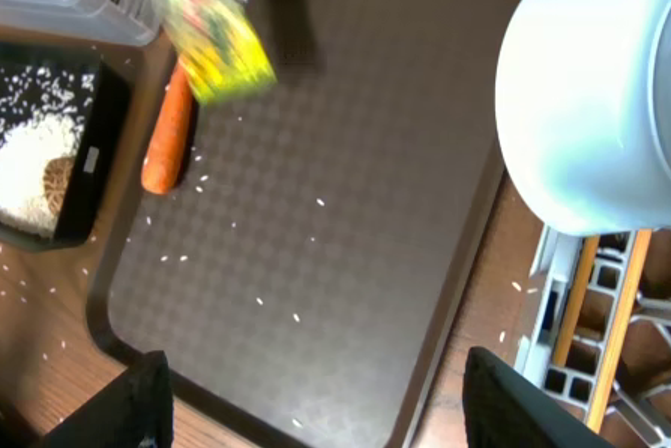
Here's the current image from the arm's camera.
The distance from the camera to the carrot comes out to 405 millimetres.
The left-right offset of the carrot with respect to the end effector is 130 millimetres left.
